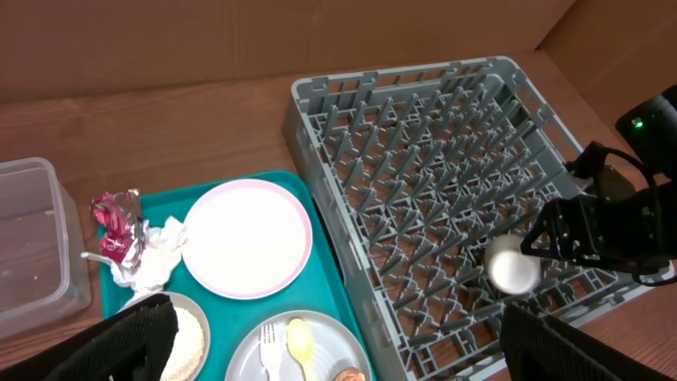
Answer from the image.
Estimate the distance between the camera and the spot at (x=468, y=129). 0.715m
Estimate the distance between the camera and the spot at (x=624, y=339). 0.573m
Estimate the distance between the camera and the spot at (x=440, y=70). 0.667m
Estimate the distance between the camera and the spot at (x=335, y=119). 0.641m
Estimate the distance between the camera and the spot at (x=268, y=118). 0.640m
